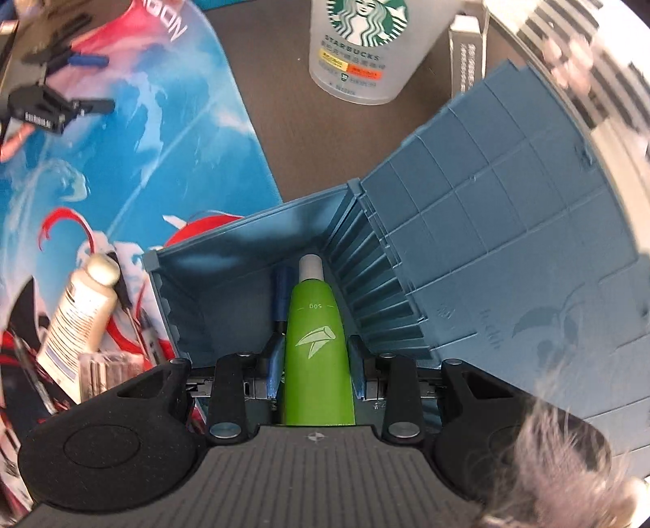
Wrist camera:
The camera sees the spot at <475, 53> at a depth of 17.3 cm.
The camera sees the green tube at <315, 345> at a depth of 12.1 cm.
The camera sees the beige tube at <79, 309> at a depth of 16.6 cm.
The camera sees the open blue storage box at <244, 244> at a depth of 16.2 cm.
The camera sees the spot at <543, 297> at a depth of 9.4 cm.
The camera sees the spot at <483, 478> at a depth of 3.9 cm.
